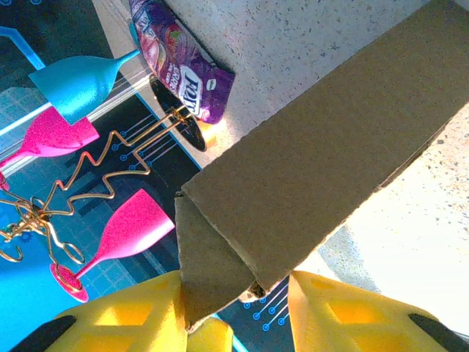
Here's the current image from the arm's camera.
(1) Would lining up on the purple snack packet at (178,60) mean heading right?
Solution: No.
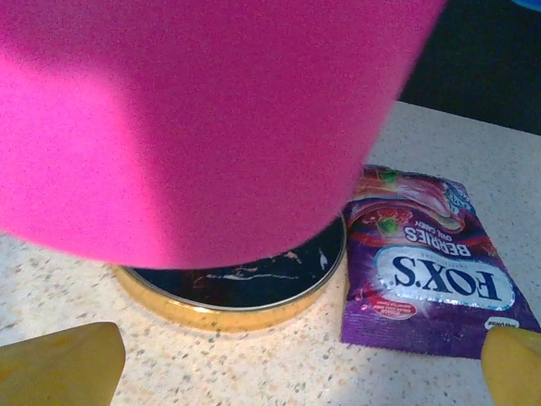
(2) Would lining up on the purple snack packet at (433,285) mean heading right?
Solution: Yes.
